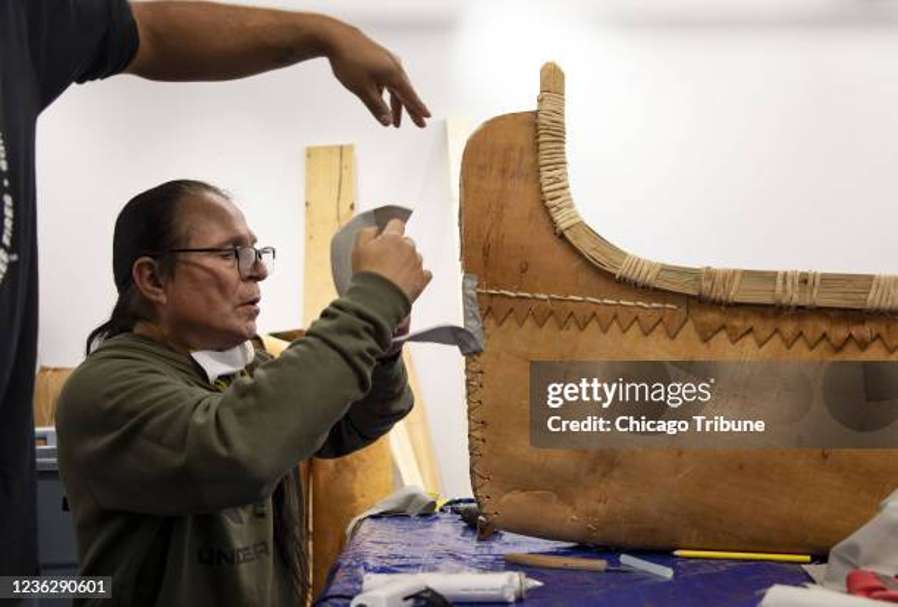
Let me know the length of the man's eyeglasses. 0.18 m
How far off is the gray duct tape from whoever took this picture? 1.88 m
